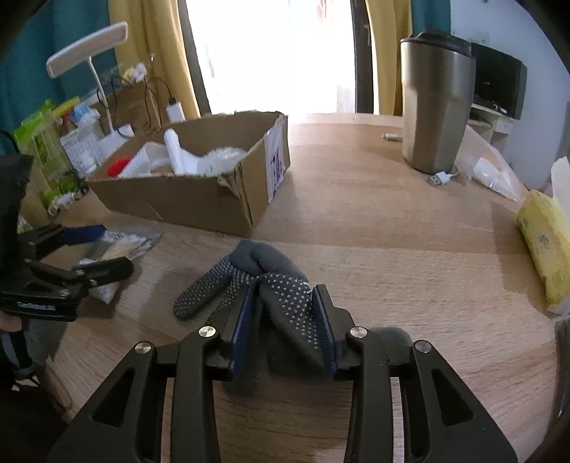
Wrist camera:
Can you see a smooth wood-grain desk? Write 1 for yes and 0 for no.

1

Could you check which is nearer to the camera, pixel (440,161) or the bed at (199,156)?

Bed not found.

